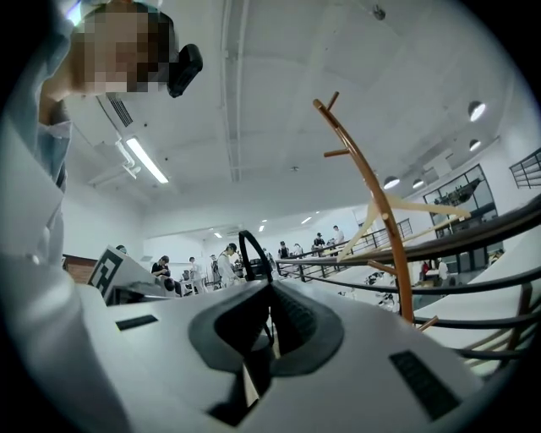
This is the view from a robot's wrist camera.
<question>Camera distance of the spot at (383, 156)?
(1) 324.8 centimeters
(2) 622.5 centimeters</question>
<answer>1</answer>
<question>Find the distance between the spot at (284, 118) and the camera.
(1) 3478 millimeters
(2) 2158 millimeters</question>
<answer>2</answer>
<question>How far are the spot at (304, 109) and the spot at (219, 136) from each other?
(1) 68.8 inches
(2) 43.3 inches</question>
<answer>1</answer>
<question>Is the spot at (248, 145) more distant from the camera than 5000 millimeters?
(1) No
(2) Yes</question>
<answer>1</answer>
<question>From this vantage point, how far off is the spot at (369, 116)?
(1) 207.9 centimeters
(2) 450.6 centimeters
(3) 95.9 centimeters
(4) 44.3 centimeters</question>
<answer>1</answer>
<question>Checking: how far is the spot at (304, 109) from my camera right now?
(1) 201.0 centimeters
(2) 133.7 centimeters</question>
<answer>1</answer>
